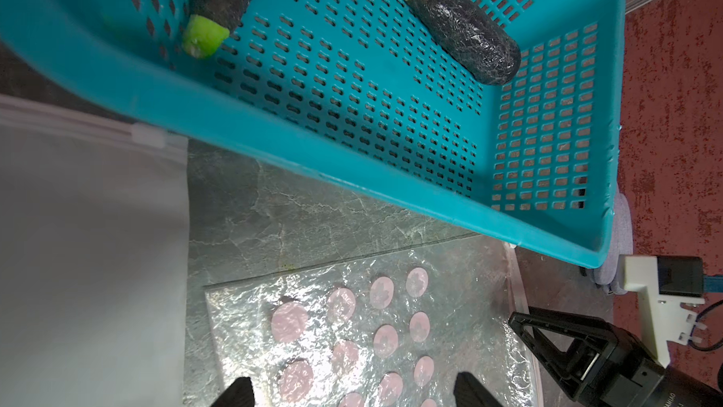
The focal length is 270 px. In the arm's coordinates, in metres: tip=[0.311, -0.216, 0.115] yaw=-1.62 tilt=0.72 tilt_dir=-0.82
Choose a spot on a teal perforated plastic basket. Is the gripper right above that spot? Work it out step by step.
Teal perforated plastic basket: at (331, 91)
Spot straight below the gripper: (275, 319)
Error right in the image: about 0.040 m
Error up in the image: about 0.156 m
Image right, in the arm's axes = (cos(yaw), sin(yaw)) = (cos(-1.62), sin(-1.62)) = (-0.049, -0.999)
Image up, in the arm's axes = (-sin(yaw), cos(yaw)) = (0.999, -0.049)
Move = error right * image right + error up * image up = 0.040 * (-0.049, -0.999) + 0.156 * (0.999, -0.049) = (0.154, -0.048) m
Goal = tip + move = (0.311, -0.216) + (0.154, -0.048) = (0.465, -0.264) m
Length of the move = sqrt(0.154^2 + (-0.048)^2) = 0.161 m
Lined up (within 0.02 m)? 0.161 >= 0.02, so no
